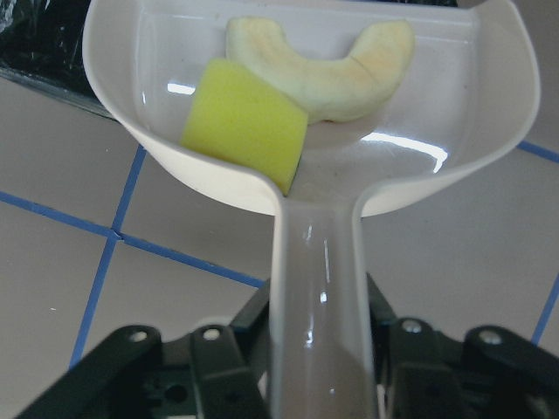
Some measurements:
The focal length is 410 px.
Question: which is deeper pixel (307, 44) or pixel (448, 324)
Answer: pixel (448, 324)

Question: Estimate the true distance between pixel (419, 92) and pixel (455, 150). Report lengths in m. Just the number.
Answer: 0.04

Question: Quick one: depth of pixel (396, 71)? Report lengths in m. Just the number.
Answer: 0.23

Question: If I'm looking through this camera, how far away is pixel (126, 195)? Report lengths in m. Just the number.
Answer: 0.42

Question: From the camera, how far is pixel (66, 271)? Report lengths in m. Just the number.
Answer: 0.42

